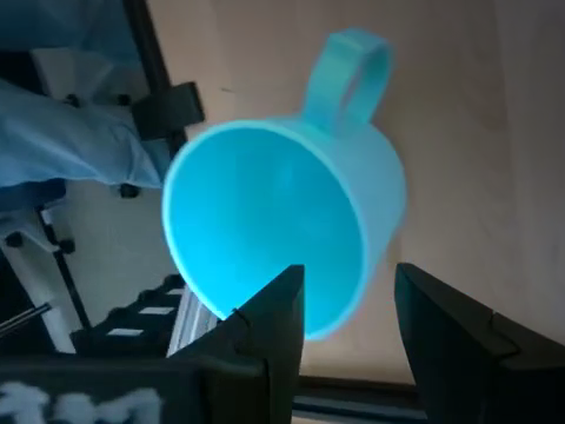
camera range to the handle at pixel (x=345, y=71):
118 mm
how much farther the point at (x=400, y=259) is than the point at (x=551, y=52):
60 mm
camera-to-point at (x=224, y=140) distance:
139 mm
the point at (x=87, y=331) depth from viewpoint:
419 mm
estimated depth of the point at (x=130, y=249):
1537 mm
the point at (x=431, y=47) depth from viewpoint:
169 mm
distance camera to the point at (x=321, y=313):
140 mm
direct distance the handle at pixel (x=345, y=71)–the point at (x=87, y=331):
413 mm
